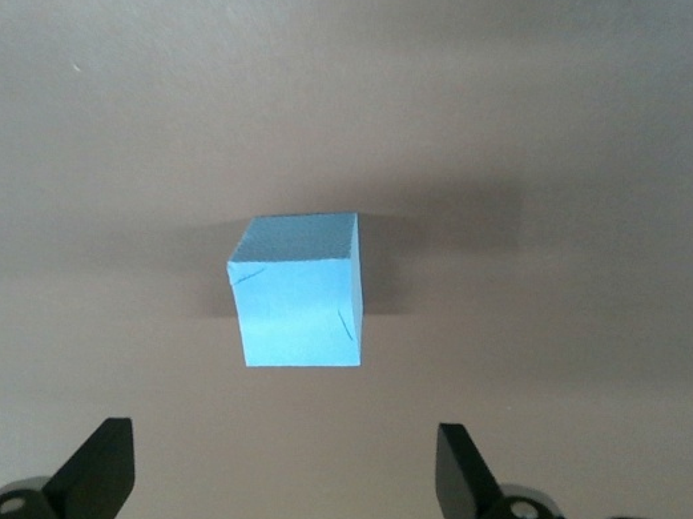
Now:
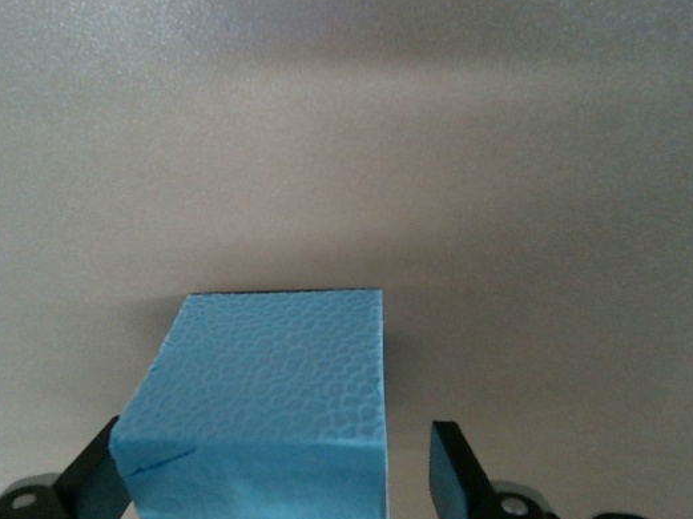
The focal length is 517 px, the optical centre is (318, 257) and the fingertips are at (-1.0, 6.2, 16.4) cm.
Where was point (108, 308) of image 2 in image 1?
[205, 226]
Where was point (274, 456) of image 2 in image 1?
[301, 272]
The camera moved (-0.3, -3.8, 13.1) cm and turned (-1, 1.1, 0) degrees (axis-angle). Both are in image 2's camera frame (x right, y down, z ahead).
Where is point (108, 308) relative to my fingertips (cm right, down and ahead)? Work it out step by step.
Match in image 1: (205, 226)
Lens distortion: small
With the camera's turn undone = (205, 226) rotated by (1, -1.1, 0) degrees = (194, 217)
Parallax in y = 217 − 308 = -91 px
Pixels from centre = 217 − 257 = -40 px
Depth = (focal length × move down − pixels from centre × move ahead) / parallax = (517 × (-3.8) − (-40) × 13.1) / (-91) = (-1964.6 − (-524)) / (-91) = -1440.6 / (-91) = 15.8 cm
Right of the camera = (x − centre x) × depth / focal length = (108 − 318) × 15.8 / 517 = -6.4 cm
Down from the camera = (y − centre y) × depth / focal length = (308 − 257) × 15.8 / 517 = 1.6 cm
From the fingertips = (right, down, depth) − fingertips = (-6.4, 1.6, 15.8) − (-1.0, 6.2, 16.4) = (-5.4, -4.6, -0.6) cm
Would closing now pinch that exact spot? no
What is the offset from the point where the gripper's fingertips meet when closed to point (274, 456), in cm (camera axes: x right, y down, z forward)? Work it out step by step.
Match in image 1: (301, 272)
Lens distortion: small
With the camera's turn undone = (301, 272) rotated by (1, -1.1, 0) degrees = (291, 263)
Parallax in y = 263 − 456 = -193 px
Pixels from centre = 263 − 257 = 6 px
Depth = (focal length × move down − pixels from centre × move ahead) / parallax = (517 × (-3.8) − 6 × 13.1) / (-193) = (-1964.6 − 78.6) / (-193) = -2043.2 / (-193) = 10.6 cm
Right of the camera = (x − centre x) × depth / focal length = (274 − 318) × 10.6 / 517 = -0.9 cm
Down from the camera = (y − centre y) × depth / focal length = (456 − 257) × 10.6 / 517 = 4.1 cm
From the fingertips = (right, down, depth) − fingertips = (-0.9, 4.1, 10.6) − (-1.0, 6.2, 16.4) = (0.1, -2.1, -5.8) cm
Would closing now pinch that exact spot? no
